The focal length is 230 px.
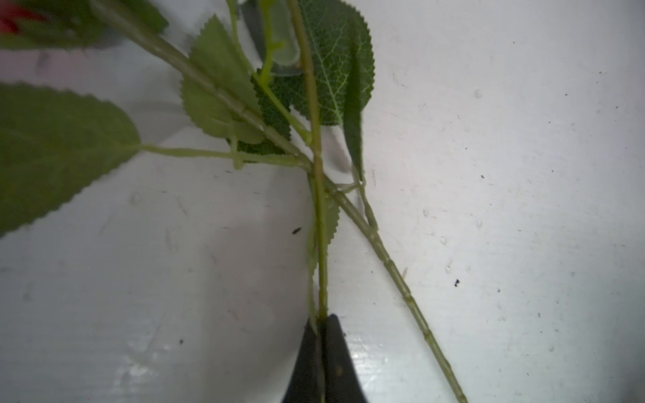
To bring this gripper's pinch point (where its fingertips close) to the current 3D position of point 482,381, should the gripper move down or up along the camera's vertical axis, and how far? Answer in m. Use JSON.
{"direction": "down", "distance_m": 0.046}

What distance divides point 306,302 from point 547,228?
6.37 inches

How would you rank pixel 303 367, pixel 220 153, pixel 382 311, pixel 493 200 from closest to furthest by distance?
pixel 303 367, pixel 220 153, pixel 382 311, pixel 493 200

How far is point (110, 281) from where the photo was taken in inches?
3.06

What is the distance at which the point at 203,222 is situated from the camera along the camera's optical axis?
87 millimetres

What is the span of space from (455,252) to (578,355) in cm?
12.7

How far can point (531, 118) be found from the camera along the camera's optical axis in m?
0.14

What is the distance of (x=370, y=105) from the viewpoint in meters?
0.11

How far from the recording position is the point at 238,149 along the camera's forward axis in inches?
3.54

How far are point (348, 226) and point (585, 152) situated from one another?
0.19 m

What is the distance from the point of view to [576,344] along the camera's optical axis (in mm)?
152

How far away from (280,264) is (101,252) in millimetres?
61

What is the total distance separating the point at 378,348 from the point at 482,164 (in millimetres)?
110

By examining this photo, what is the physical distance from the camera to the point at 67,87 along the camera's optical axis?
75mm

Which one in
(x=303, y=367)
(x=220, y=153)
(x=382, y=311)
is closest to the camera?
(x=303, y=367)

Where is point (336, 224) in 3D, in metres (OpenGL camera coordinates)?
(0.007, -0.012, -0.103)

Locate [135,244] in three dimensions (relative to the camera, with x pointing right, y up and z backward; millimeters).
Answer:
(-66, -16, -80)

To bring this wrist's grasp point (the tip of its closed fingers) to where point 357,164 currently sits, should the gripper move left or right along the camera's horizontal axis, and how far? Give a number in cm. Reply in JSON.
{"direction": "right", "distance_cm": 1.7}

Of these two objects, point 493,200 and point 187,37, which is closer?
point 187,37

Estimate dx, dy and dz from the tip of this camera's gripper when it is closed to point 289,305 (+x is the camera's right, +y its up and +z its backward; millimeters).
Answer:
(-13, 8, -3)

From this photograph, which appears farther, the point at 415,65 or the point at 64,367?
the point at 415,65

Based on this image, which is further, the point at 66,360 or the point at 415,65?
the point at 415,65

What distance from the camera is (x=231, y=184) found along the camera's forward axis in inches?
3.56

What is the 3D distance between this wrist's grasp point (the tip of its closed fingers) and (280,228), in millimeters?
42

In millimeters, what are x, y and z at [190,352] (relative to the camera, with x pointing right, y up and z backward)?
(-49, -55, -85)

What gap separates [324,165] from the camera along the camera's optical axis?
0.10 metres
